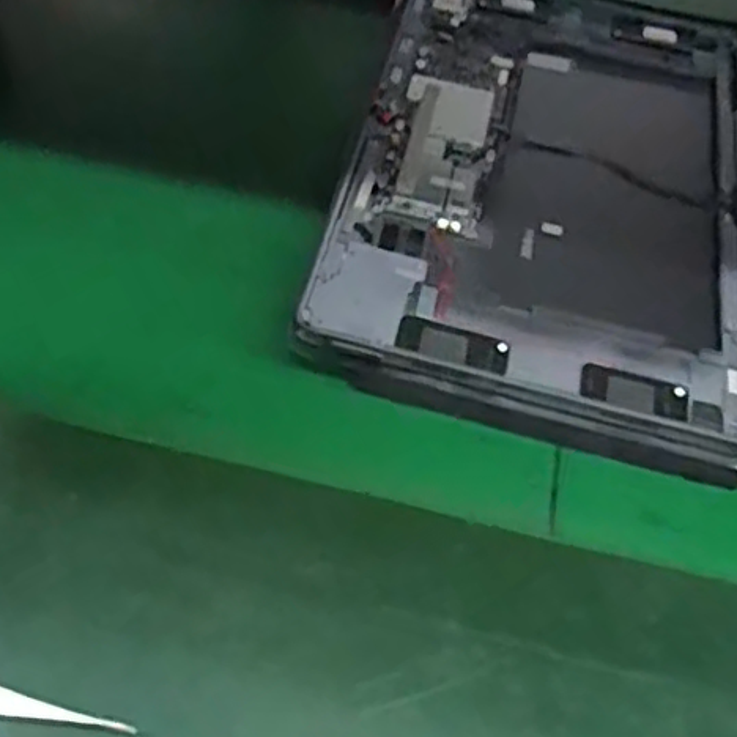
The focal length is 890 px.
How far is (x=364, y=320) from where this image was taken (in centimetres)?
31.0

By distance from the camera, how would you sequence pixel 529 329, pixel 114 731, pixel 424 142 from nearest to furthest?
1. pixel 114 731
2. pixel 529 329
3. pixel 424 142

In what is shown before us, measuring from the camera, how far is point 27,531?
272 mm

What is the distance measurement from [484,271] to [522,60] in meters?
0.14

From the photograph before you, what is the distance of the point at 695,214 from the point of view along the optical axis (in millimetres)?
376

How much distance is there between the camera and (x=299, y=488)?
29.4cm

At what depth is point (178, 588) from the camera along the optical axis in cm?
27.0

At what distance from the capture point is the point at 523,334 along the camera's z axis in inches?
12.64

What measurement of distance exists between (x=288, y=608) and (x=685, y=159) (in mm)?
261

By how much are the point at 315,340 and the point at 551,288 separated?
0.312 ft

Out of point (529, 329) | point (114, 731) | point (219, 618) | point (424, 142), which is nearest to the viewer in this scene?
point (114, 731)

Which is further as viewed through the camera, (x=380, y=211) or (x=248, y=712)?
(x=380, y=211)

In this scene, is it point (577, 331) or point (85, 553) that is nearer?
point (85, 553)

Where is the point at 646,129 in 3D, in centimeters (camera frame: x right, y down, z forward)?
(12.3, -10.6, 40.8)

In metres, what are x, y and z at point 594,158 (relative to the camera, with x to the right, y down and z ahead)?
(0.097, -0.090, 0.393)

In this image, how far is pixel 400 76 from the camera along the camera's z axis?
39.8 centimetres

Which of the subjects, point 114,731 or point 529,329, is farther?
point 529,329

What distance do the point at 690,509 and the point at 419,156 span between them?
0.17 metres

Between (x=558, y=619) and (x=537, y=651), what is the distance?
1.2cm

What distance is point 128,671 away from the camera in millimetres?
252

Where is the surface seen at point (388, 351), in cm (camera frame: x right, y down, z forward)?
(0.6, -0.6, 30.4)

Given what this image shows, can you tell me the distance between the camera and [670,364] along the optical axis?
32.4 cm

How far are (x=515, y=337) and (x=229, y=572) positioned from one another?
0.421 ft
